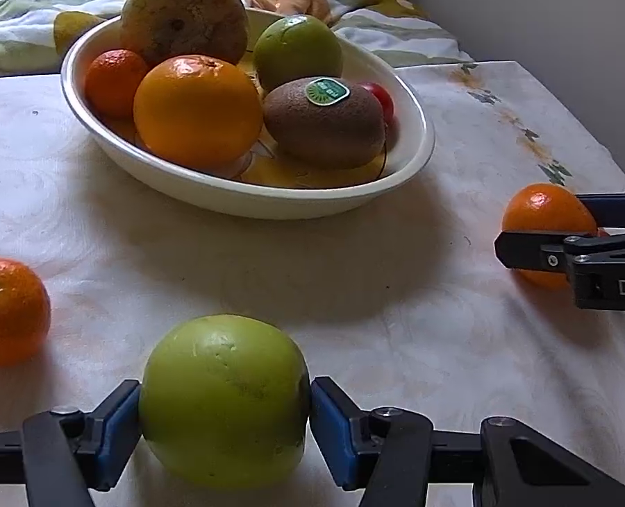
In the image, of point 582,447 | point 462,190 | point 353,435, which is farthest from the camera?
point 462,190

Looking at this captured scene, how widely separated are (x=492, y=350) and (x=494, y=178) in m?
0.140

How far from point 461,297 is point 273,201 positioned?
0.101m

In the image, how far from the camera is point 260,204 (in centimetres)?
20.3

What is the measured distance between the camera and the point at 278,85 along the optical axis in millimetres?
272

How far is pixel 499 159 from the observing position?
0.340 meters

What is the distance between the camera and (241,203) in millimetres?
203

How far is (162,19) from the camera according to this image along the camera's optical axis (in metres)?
0.238

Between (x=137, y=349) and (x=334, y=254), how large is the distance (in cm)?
9.7

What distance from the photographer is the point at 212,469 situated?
119 mm

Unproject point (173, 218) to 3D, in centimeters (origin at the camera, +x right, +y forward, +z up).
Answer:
(-6.0, 21.8, 1.5)

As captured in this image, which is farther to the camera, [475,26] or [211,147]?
[475,26]

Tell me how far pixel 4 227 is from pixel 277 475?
0.151 metres

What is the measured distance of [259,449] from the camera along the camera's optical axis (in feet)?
0.392

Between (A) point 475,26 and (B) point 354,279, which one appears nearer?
(B) point 354,279

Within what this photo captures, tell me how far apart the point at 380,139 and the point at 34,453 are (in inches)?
8.31

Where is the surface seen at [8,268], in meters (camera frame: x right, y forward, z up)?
(-0.096, 0.145, -0.004)

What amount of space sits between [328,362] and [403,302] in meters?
0.051

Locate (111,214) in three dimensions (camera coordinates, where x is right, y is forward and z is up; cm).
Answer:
(-8.6, 21.0, 1.7)

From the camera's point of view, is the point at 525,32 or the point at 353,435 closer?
the point at 353,435

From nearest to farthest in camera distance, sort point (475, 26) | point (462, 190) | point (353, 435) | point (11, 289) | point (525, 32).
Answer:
point (353, 435) < point (11, 289) < point (462, 190) < point (525, 32) < point (475, 26)

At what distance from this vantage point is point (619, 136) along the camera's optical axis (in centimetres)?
81.7

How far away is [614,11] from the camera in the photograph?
0.762 metres
